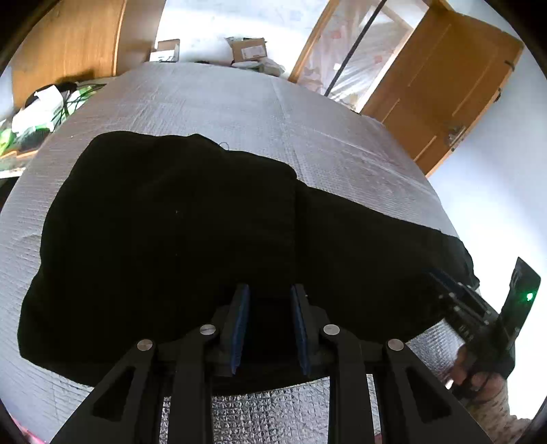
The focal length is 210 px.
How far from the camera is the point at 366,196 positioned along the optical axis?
27.3 centimetres

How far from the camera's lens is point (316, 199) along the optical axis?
0.192 metres

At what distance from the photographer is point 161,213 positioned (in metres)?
0.115

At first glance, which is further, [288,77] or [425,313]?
[288,77]

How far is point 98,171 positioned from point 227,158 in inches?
4.00

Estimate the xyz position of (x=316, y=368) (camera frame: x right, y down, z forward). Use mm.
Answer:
(16, 48, 64)

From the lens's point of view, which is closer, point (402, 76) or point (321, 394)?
point (321, 394)

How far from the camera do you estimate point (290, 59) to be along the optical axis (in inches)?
40.89

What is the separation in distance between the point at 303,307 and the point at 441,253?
0.314m

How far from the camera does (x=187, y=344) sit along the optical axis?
64 mm

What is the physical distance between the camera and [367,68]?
4.256 ft

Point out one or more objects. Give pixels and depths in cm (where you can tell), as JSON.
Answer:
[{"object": "wooden door", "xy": [444, 85]}, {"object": "black garment", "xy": [164, 239], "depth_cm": 11.1}]

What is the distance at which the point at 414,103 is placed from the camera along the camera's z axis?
1035 mm

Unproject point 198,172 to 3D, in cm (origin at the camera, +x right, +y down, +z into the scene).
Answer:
(-5.1, -4.3, 13.5)

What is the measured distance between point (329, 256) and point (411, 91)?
5.630 ft

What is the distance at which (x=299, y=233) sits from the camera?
0.535 feet

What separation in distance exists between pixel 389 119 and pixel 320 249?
1717mm

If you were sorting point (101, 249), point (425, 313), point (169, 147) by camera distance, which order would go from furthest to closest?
1. point (425, 313)
2. point (169, 147)
3. point (101, 249)
